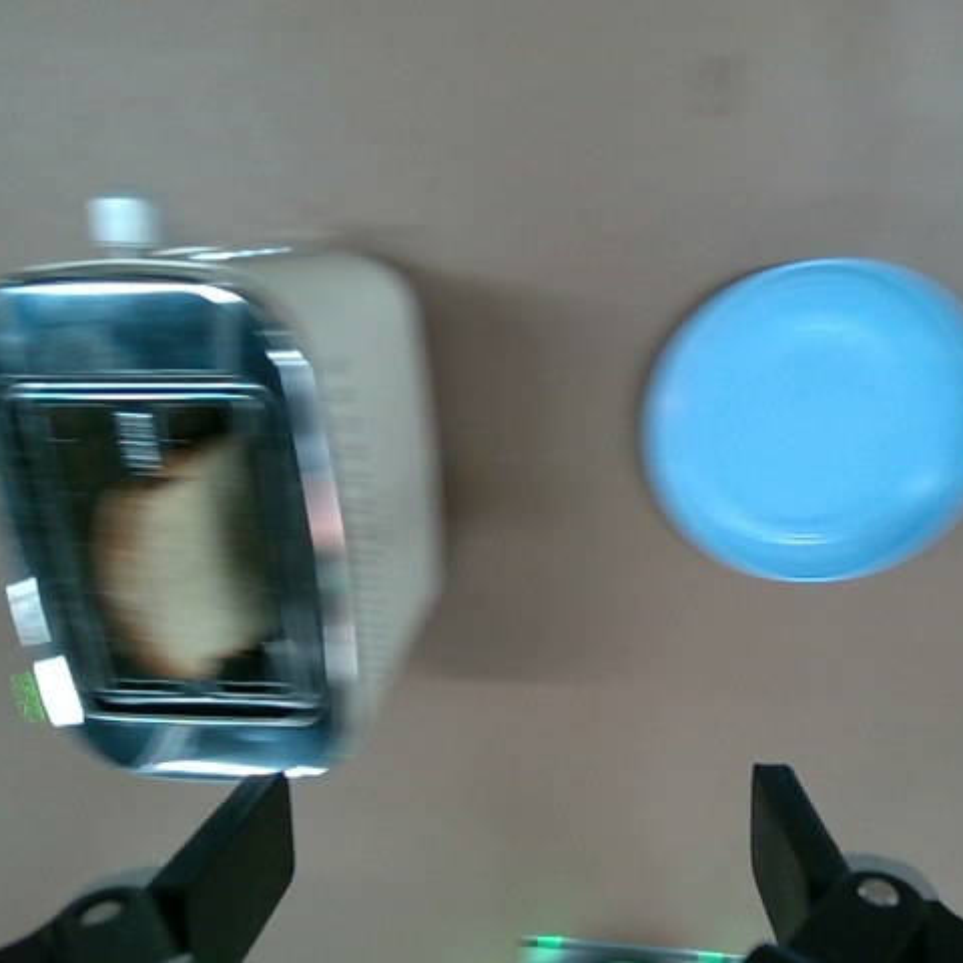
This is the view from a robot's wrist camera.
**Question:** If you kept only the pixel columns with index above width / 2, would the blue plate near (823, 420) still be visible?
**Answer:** Yes

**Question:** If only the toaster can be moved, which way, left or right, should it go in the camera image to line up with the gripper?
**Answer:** Right

